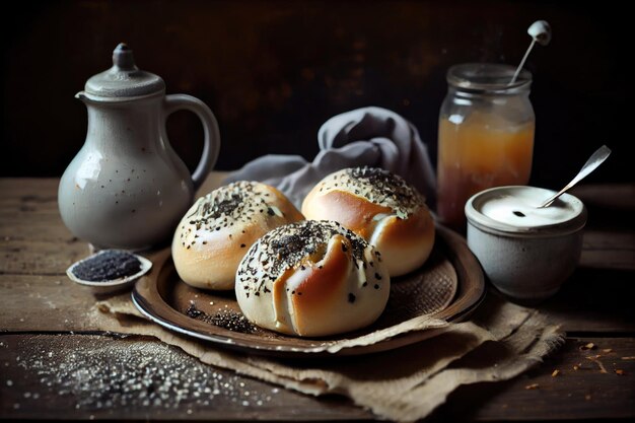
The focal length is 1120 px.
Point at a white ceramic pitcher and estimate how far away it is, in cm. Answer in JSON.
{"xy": [131, 161], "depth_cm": 84.7}
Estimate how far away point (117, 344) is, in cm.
76.0
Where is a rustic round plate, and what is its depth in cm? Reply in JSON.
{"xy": [232, 330], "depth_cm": 75.9}
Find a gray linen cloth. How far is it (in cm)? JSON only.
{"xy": [349, 151], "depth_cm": 94.7}
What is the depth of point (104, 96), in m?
0.825
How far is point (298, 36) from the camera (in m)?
1.025
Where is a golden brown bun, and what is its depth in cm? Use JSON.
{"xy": [312, 281], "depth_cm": 72.8}
